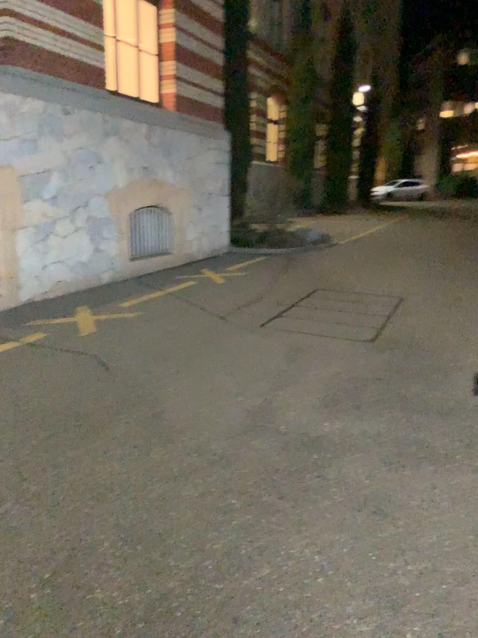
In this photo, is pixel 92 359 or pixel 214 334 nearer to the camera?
pixel 92 359

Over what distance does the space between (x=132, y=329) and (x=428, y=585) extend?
137 inches

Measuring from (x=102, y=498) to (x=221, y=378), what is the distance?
158 centimetres

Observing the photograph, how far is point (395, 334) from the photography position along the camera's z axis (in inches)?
192

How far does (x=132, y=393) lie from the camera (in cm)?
369

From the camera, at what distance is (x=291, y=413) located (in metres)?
3.46

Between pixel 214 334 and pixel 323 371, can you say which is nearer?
pixel 323 371

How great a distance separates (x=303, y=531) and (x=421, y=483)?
0.75 m

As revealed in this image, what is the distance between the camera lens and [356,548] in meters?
2.22

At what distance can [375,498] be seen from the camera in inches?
101

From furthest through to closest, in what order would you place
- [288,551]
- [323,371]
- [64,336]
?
[64,336] → [323,371] → [288,551]

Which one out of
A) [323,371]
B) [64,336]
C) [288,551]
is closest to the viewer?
[288,551]

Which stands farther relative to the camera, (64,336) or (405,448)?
(64,336)

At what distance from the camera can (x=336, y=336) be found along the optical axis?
4.84 meters

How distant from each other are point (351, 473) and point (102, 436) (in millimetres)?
1443

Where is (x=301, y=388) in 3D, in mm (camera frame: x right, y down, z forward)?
(460, 558, 3844)

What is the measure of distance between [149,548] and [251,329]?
2.93 meters

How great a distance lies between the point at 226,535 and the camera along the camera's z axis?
7.49ft

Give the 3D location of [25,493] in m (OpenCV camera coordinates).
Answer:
(-1.03, 0.88, 2.56)

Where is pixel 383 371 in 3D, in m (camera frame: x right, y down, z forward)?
(1.15, 0.47, 4.16)

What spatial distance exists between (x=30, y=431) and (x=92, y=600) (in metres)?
1.48

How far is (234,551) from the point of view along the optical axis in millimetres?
2193

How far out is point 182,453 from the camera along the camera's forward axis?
9.66 feet
